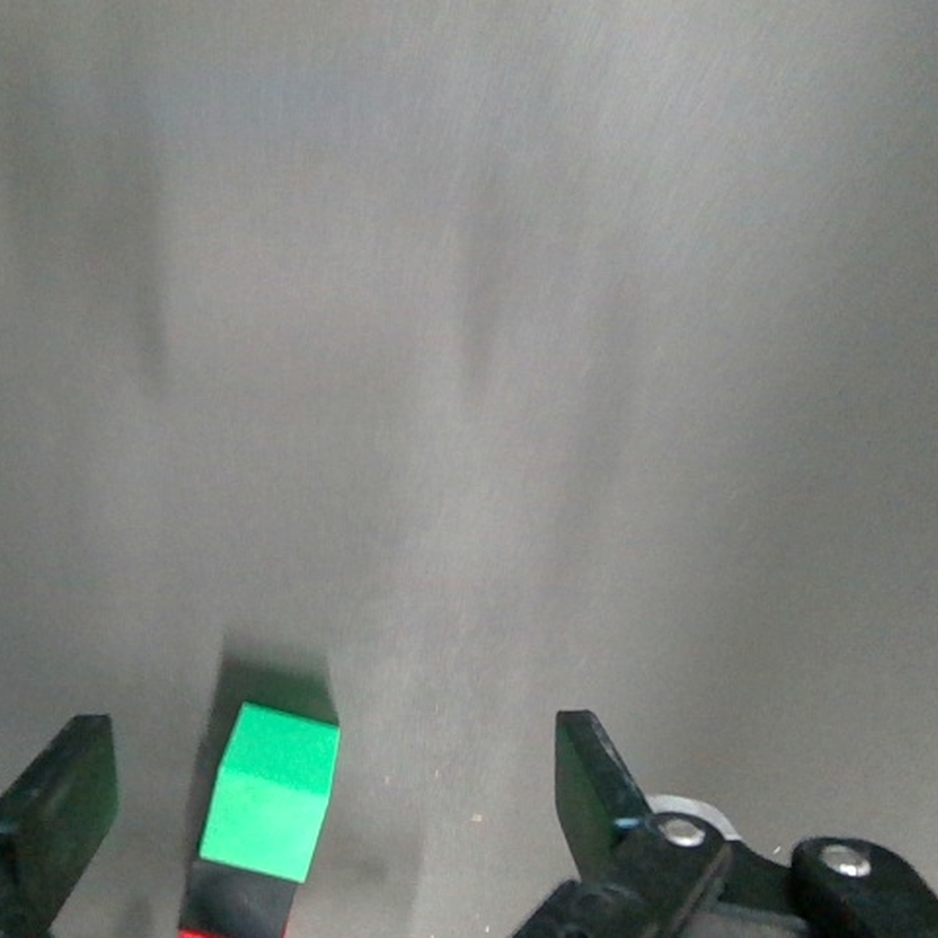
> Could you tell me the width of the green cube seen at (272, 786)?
Approximately 3.4 cm.
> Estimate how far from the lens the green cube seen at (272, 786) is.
Approximately 23.1 cm.
